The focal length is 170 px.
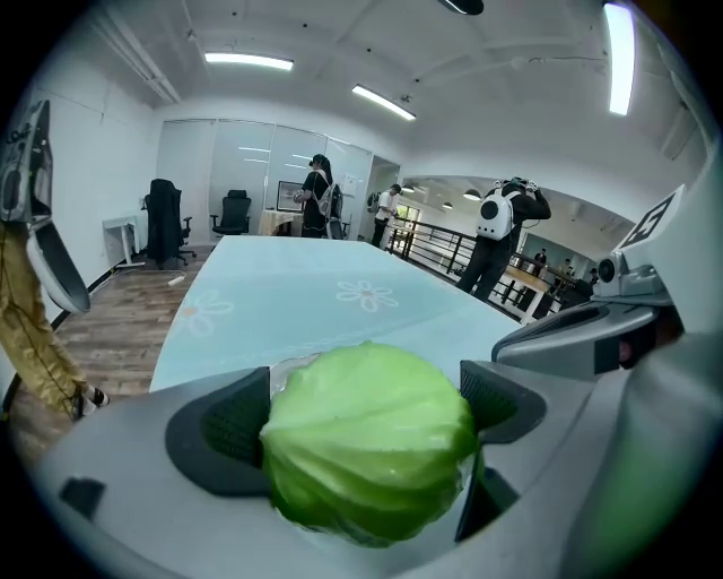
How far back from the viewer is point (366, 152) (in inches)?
132.35

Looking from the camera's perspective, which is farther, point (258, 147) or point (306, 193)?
point (258, 147)

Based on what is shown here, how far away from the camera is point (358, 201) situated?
3843 mm

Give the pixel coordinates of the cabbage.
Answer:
(369,444)

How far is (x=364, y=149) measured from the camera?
3291 millimetres

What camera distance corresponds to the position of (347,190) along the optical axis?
140.61 inches

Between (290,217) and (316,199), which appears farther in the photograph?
(290,217)

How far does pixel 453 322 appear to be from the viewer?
0.373 metres

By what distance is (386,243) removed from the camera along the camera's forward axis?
4.148 m

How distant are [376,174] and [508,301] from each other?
4330mm

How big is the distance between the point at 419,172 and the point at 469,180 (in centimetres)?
126.5

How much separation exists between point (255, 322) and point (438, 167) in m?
4.455

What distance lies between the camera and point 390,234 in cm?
407.5

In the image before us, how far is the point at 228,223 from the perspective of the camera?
2.315 meters

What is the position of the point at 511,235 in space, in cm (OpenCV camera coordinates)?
(144.3, -49.9, 132.1)

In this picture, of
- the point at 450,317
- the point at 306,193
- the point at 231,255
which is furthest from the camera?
the point at 306,193

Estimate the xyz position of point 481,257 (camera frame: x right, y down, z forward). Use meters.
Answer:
(1.246, -0.311, 1.572)

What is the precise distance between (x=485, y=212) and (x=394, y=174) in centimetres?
361.7
